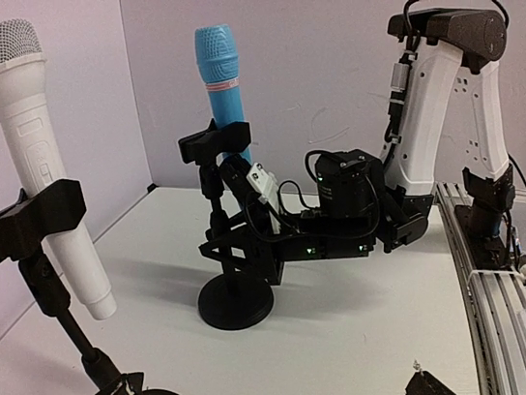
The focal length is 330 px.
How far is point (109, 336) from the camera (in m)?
0.42
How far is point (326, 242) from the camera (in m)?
0.36
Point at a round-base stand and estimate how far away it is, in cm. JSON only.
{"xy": [227, 310], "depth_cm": 44.0}
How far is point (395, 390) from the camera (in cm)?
32.5
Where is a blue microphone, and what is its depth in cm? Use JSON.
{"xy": [214, 43], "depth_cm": 29.9}
